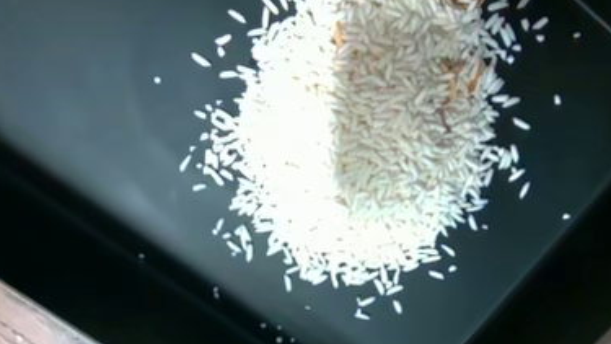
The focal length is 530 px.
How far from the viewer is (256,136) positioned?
0.186 m

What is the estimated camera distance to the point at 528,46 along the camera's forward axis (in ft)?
0.584

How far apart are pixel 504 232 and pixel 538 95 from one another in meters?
0.050

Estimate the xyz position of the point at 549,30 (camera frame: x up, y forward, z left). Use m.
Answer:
(0.048, 0.177, -0.082)

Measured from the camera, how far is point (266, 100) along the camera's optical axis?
0.603 ft

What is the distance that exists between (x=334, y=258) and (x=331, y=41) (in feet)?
0.250

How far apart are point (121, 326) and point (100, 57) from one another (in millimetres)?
90

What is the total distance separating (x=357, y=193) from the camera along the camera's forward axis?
0.186 m

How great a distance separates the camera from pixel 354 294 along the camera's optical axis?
19.7 cm

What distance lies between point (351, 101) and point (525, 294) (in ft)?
0.318

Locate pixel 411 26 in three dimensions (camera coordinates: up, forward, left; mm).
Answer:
(47, 175, -35)

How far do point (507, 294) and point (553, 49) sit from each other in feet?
0.294

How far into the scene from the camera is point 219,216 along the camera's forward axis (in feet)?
0.635

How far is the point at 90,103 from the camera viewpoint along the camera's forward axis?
18.9 centimetres

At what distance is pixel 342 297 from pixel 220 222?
5.4 centimetres

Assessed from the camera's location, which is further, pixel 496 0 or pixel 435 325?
pixel 435 325

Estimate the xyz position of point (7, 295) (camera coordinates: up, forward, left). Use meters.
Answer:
(-0.048, 0.206, 0.114)

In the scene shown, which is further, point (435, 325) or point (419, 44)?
point (435, 325)

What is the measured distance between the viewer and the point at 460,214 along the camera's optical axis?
18.9 cm

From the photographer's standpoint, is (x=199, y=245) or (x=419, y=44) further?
(x=199, y=245)

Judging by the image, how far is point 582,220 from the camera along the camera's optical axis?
0.186 meters
